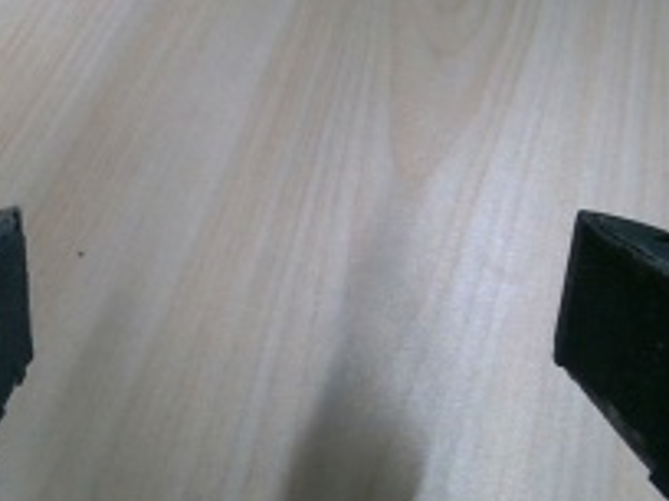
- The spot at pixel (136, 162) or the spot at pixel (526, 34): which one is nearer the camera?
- The spot at pixel (136, 162)
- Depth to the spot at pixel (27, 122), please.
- 5.2 inches
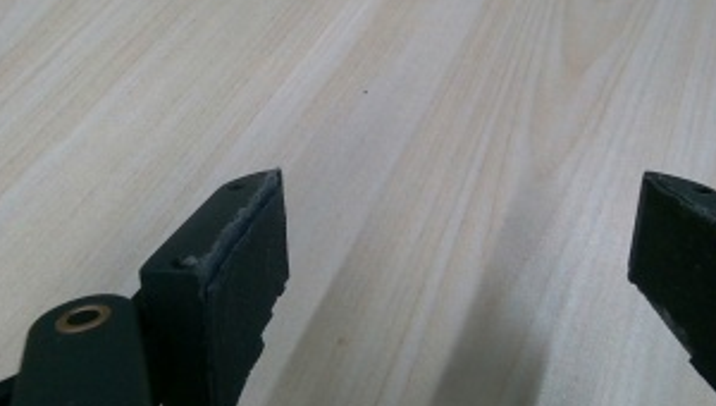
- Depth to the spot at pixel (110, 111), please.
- 5.8 inches
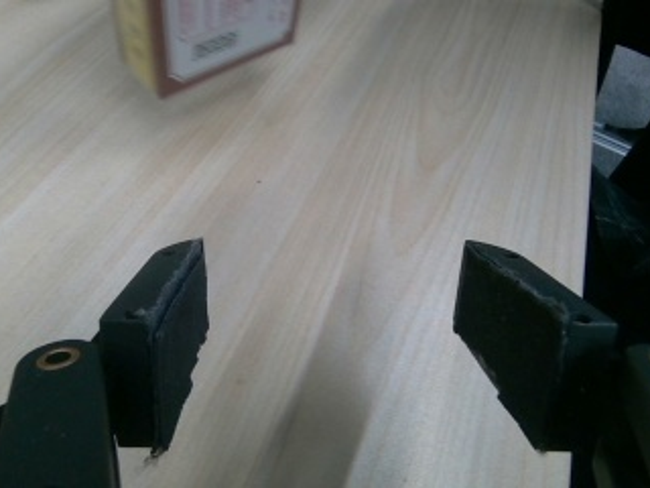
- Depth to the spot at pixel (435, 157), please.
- 7.4 inches
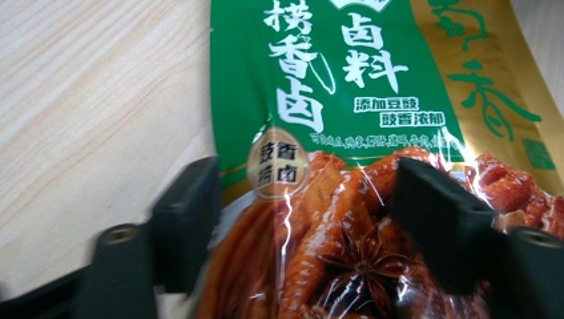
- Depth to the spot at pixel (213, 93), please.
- 4.7 inches
